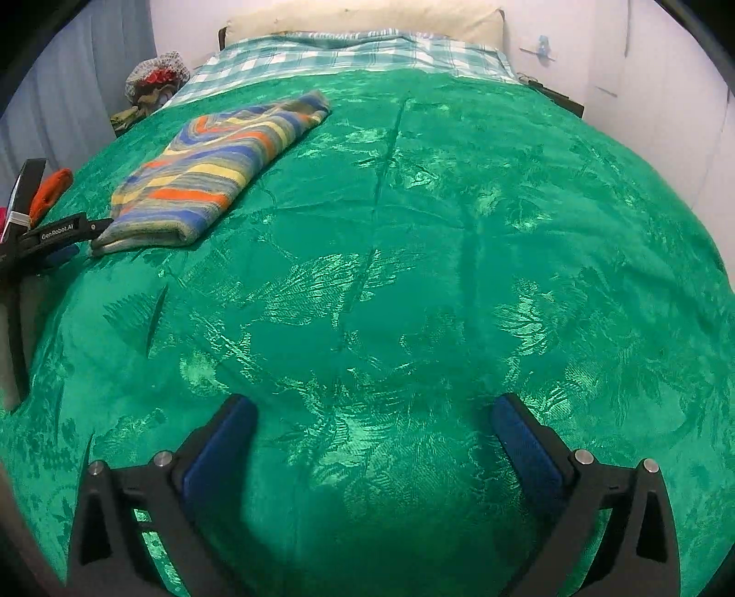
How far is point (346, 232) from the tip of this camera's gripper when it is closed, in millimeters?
83

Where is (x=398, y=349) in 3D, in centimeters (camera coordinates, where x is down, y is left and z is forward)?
(1.5, -1.1, 11.4)

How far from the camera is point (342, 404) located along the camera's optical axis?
103 mm

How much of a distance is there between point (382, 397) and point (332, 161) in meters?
0.179

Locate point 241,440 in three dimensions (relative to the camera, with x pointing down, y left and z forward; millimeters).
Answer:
(47, 48, 89)

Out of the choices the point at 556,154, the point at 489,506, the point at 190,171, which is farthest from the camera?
the point at 556,154

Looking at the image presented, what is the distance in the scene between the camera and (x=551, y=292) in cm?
12.6

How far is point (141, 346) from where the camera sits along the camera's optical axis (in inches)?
4.29

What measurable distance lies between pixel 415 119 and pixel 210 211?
0.229 m

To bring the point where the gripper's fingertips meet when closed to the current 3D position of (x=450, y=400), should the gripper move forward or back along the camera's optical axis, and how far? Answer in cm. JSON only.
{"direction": "back", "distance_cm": 2.5}

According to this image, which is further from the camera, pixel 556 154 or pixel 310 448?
pixel 556 154

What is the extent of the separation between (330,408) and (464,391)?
0.053 m

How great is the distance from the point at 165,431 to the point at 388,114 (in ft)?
1.113

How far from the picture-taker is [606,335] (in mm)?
109

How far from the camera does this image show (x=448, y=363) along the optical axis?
0.111 meters

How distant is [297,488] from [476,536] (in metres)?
0.069

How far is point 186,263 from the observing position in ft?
0.453

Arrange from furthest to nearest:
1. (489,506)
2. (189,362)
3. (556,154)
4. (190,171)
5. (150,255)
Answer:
1. (556,154)
2. (190,171)
3. (150,255)
4. (189,362)
5. (489,506)

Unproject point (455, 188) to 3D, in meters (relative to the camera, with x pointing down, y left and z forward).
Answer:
(-0.085, -0.057, 0.173)

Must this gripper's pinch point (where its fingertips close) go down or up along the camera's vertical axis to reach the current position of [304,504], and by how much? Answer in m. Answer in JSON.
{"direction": "down", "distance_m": 0.034}

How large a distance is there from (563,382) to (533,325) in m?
0.031

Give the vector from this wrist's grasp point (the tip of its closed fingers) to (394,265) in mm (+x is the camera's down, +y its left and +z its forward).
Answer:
(-59, -9, 4)

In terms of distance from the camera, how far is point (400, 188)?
17.2 centimetres

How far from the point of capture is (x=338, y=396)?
104mm

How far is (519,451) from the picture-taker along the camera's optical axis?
0.254 ft

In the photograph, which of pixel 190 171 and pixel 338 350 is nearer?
pixel 338 350

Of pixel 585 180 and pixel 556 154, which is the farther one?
pixel 556 154
